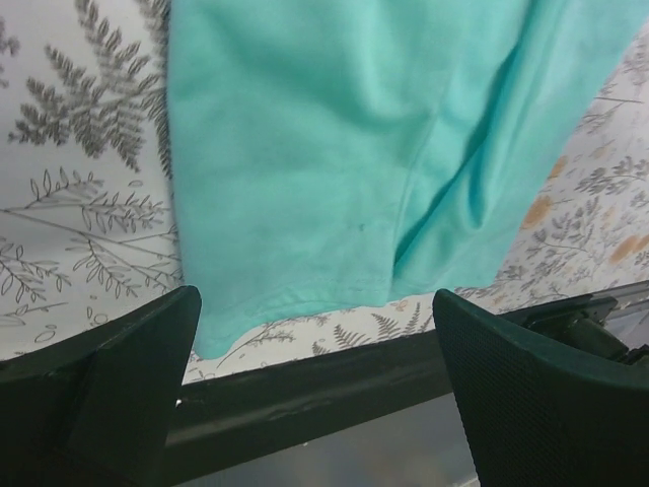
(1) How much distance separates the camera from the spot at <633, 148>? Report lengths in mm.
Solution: 317mm.
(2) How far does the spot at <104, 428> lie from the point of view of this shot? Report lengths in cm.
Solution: 9cm.
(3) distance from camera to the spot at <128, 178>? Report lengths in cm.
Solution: 15cm.
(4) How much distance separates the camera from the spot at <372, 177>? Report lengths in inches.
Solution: 8in.
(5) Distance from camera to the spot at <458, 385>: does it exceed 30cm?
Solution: No.
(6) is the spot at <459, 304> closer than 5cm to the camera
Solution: No.
